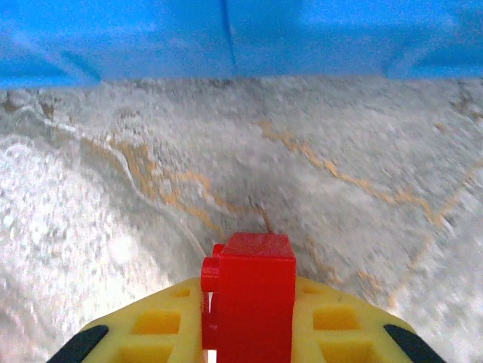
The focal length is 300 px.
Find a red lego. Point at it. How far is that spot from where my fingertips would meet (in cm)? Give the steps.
Where the fingertips would meet: at (245, 293), depth ≈ 9.3 cm
Red lego: at (249, 272), depth ≈ 7.3 cm
Ahead = object depth - fingertip depth = 7.3 - 9.3 = -2.0 cm
Right of the fingertips ≈ 0.1 cm
Down from the fingertips ≈ -1.3 cm
Distance = sqrt(ahead^2 + right^2 + down^2) = sqrt((-2.0)^2 + 0.1^2 + (-1.3)^2) = 2.4 cm
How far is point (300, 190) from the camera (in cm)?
10.8
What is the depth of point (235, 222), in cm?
11.0
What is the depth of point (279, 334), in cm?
6.3
